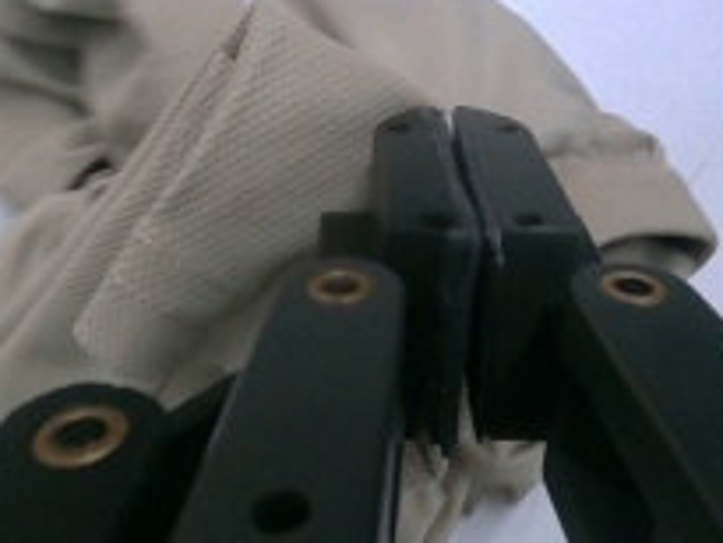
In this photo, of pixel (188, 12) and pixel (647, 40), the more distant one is pixel (647, 40).
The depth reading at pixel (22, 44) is 8.5 inches.
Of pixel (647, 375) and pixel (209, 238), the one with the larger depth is pixel (209, 238).
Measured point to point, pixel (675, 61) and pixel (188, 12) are 8.0 inches apart.
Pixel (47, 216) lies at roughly 8.0 inches from the camera.
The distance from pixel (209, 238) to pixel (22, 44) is 5.0 inches.
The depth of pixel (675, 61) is 11.8 inches.
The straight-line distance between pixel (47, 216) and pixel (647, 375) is 6.9 inches.
